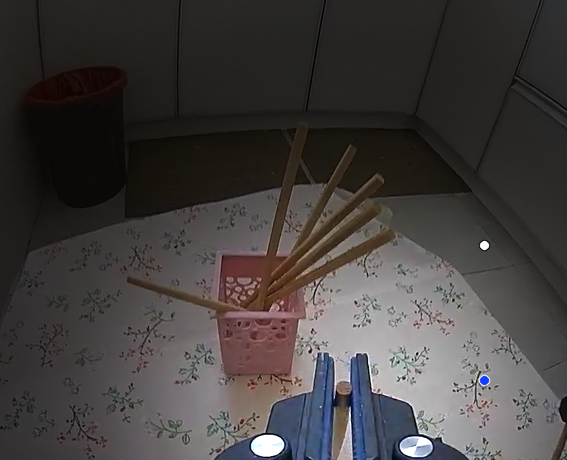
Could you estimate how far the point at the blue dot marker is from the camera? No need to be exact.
39 cm

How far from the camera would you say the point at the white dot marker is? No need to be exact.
99 cm

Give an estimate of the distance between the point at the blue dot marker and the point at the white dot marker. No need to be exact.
69 cm

